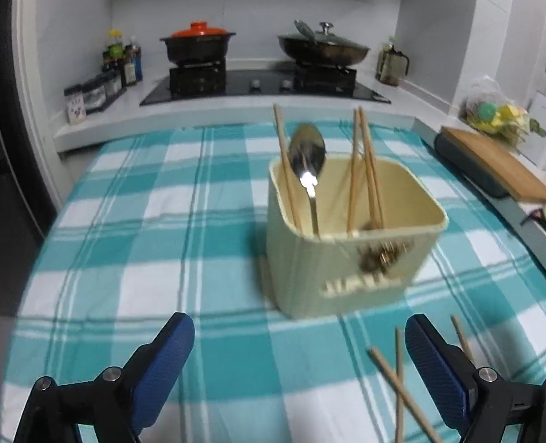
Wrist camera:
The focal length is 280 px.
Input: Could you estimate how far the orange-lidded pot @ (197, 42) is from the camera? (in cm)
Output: 68.1 centimetres
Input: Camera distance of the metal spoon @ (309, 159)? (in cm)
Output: 27.2 centimetres
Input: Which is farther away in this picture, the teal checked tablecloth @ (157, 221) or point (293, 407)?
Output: The teal checked tablecloth @ (157, 221)
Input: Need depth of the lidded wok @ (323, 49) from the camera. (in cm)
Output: 70.7 centimetres
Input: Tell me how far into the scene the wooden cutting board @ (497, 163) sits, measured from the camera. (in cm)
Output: 46.5 centimetres
